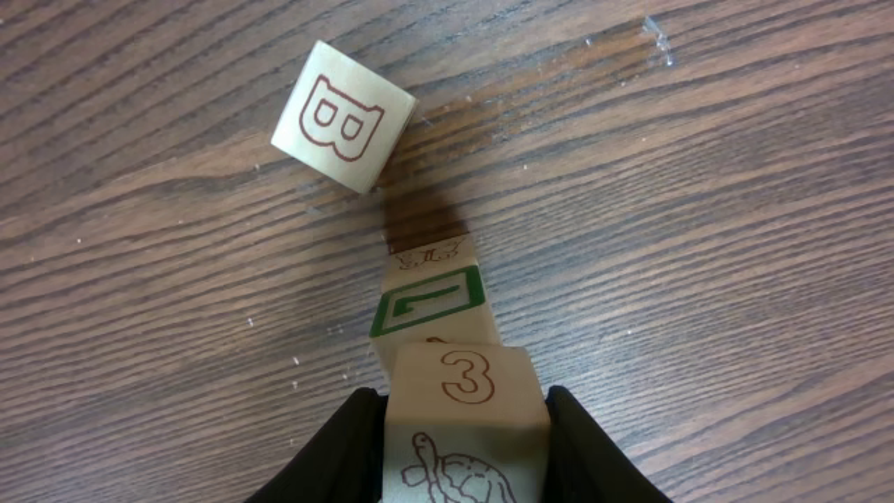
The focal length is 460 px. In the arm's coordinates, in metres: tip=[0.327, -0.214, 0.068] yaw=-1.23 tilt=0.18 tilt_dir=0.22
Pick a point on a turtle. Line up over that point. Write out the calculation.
Turtle: pixel (464, 481)
Spot straight below the gripper: (444, 412)
Gap right in the picture ≈ 0.003 m
Gap up in the picture ≈ -0.003 m
Picture right, in the arm's axes = (cos(yaw), sin(yaw)) = (cos(-1.23), sin(-1.23)) = (0.334, -0.942)
Picture up, in the arm's axes = (-sin(yaw), cos(yaw)) = (0.942, 0.334)
Move = gap right × picture right + gap up × picture up = 0.003 × (0.334, -0.942) + (-0.003) × (0.942, 0.334) = (-0.002, -0.004) m
Goal = tip + move = (0.327, -0.214) + (-0.002, -0.004) = (0.325, -0.218) m
Length of the move = √((-0.002)² + (-0.004)²) = 0.004 m
Lined up already (within 0.02 m)? 0.004 < 0.02, so yes
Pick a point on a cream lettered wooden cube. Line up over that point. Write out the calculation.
Cream lettered wooden cube: pixel (349, 109)
Spot straight below the gripper: (444, 412)
Gap right in the picture ≈ -0.025 m
Gap up in the picture ≈ 0.062 m
Picture right, in the arm's axes = (cos(yaw), sin(yaw)) = (cos(-1.23), sin(-1.23)) = (0.334, -0.942)
Picture up, in the arm's axes = (-sin(yaw), cos(yaw)) = (0.942, 0.334)
Move = gap right × picture right + gap up × picture up = -0.025 × (0.334, -0.942) + 0.062 × (0.942, 0.334) = (0.050, 0.044) m
Goal = tip + move = (0.327, -0.214) + (0.050, 0.044) = (0.377, -0.170) m
Length of the move = √(0.050² + 0.044²) = 0.067 m
Lined up already (within 0.02 m)? 0.067 ≥ 0.02, so no
